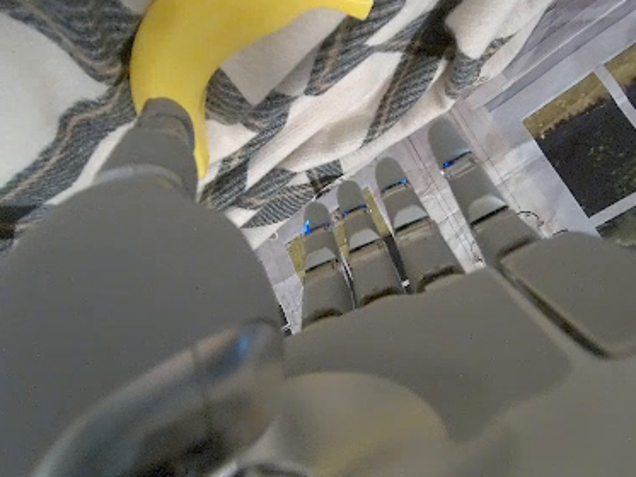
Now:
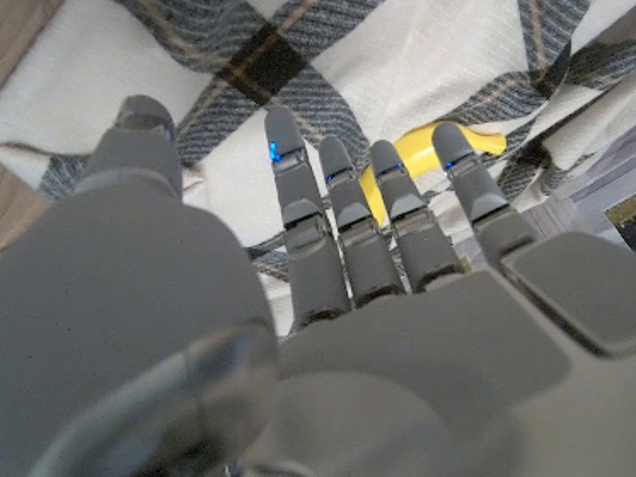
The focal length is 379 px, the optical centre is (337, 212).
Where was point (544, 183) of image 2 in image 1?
[449, 81]
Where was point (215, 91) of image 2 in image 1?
out of view
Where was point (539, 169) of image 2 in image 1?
[442, 61]
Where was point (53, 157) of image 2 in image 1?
out of view
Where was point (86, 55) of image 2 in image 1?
out of view
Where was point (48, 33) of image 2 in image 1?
out of view
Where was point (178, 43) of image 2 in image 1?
out of view
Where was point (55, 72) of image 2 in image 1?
out of view
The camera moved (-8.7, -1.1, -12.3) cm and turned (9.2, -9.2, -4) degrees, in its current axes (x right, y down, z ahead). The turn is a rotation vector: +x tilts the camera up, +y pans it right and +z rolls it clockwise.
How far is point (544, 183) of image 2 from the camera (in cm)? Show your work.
Match in image 1: (449, 81)
Lens distortion: small, but non-square pixels can throw off triangulation
Depth by eye ≈ 42.5 cm
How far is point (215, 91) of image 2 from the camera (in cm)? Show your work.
Match in image 1: out of view, so can't triangulate
Depth by eye ≈ 20.8 cm
